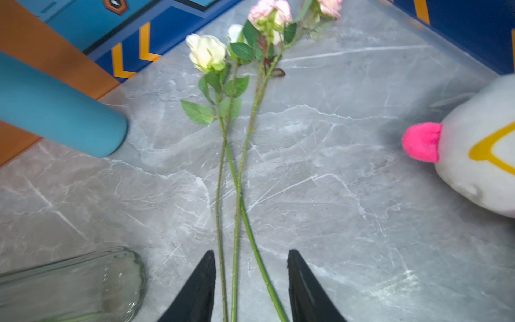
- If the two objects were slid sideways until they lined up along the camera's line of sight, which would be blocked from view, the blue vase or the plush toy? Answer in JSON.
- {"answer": "the blue vase"}
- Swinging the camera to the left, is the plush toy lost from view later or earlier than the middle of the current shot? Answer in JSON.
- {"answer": "earlier"}
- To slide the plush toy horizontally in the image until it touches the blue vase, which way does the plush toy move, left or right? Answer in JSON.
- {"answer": "left"}
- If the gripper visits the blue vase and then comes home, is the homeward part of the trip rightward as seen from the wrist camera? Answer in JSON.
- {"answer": "yes"}
